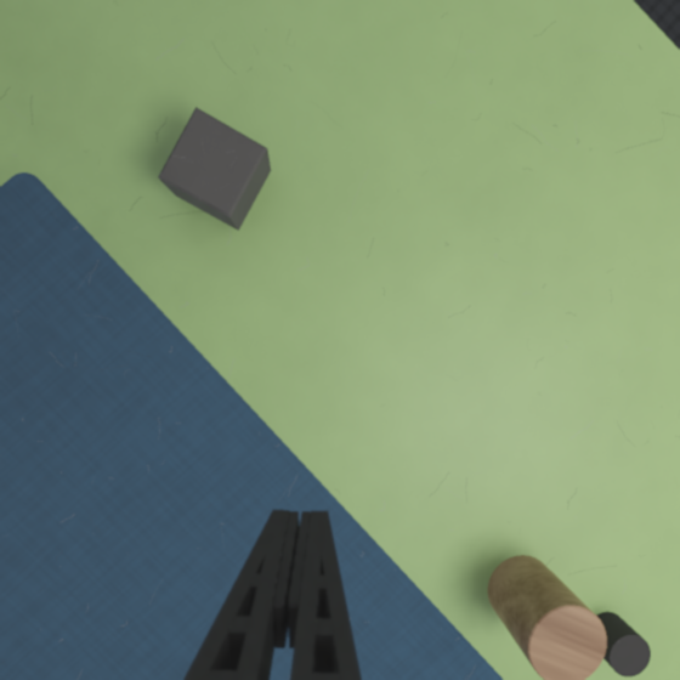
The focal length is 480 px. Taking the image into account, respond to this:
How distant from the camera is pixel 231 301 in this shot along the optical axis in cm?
25.9

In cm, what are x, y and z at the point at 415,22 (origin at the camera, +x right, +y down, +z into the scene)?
(4.1, -17.3, 26.1)

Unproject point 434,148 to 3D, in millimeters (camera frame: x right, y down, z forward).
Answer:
(52, -106, 265)

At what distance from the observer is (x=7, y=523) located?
0.832 feet

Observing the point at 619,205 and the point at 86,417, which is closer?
the point at 86,417

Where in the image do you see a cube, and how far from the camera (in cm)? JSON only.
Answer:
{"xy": [216, 169], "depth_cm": 22.0}

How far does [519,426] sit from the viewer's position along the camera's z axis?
0.911 ft

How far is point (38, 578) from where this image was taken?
0.256 m

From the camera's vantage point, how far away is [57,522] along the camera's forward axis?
256 millimetres

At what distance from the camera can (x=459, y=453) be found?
0.903 feet

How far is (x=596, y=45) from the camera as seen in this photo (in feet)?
0.889

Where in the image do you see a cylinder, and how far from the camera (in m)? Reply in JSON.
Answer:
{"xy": [547, 619], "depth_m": 0.231}

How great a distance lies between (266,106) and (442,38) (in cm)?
10.4

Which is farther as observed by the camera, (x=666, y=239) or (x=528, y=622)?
(x=666, y=239)

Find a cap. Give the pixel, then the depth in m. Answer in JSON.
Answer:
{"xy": [624, 646], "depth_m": 0.267}

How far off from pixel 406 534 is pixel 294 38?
28.0 centimetres

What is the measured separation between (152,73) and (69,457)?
0.206 metres

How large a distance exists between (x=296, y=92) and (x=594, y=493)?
28.4 centimetres

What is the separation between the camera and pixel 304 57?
25.6cm

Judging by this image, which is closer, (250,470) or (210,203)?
(210,203)
